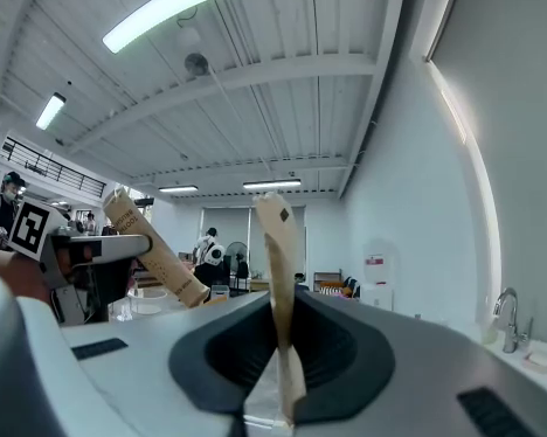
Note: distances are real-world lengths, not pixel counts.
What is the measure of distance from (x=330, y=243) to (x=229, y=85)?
442.0cm

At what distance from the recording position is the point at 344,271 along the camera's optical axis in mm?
4421

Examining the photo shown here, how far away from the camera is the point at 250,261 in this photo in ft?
17.766

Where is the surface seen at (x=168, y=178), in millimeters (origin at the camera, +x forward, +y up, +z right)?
(4104, 984, -2682)

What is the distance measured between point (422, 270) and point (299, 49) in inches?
86.32

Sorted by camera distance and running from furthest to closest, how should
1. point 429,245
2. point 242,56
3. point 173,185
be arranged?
point 173,185
point 242,56
point 429,245

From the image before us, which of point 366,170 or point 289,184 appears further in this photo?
point 289,184

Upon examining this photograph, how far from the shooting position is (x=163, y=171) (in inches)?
159.07

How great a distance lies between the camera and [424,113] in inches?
34.43

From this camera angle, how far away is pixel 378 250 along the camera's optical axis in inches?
66.06

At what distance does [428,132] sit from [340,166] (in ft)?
7.322

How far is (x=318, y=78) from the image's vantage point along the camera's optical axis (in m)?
1.531

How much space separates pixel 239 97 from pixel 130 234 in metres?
2.254

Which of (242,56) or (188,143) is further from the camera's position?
(188,143)

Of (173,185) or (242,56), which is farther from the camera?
(173,185)

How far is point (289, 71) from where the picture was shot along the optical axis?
1.321 metres

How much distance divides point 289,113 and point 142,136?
8.657 feet

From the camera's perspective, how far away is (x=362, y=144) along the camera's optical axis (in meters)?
2.511

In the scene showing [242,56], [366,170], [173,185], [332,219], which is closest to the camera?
[242,56]

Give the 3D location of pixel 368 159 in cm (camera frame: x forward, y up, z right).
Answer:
(235.7, 87.7, 143.8)

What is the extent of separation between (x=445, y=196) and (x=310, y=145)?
2360mm

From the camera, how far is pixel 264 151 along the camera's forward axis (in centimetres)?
308.5

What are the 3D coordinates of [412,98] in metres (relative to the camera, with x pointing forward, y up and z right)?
(0.983, 0.939, 1.102)
